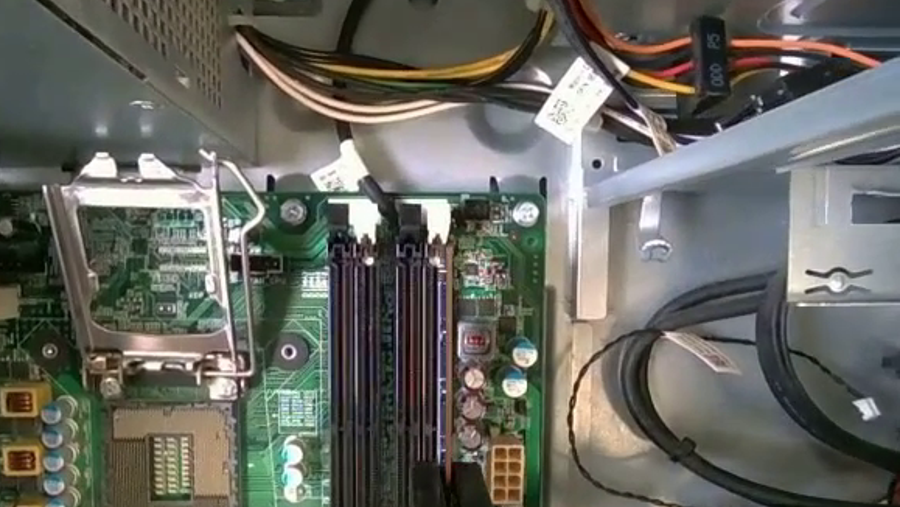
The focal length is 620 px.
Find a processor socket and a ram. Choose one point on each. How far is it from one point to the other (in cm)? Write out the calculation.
Processor socket: at (171, 470), depth ~ 19.3 cm
Ram: at (442, 370), depth ~ 18.5 cm
Gap in the image plane ~ 9.0 cm
Depth gap = 19.3 - 18.5 = 0.8 cm
Straight-line distance = sqrt(gap in the image plane**2 + depth gap**2) = sqrt(9.0**2 + 0.8**2) = 9.0 cm
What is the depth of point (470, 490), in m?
0.14
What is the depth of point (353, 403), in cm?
18.9
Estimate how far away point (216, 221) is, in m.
0.16
